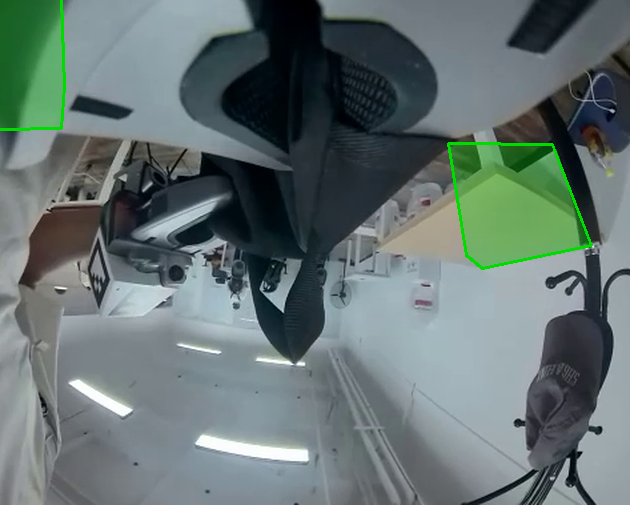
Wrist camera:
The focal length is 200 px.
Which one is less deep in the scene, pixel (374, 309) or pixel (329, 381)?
pixel (374, 309)
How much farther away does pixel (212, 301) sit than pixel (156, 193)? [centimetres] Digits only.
510
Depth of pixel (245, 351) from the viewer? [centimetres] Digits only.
511
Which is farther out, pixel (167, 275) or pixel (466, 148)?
pixel (466, 148)
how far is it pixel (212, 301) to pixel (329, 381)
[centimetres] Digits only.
393
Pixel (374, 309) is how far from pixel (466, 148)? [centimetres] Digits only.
331
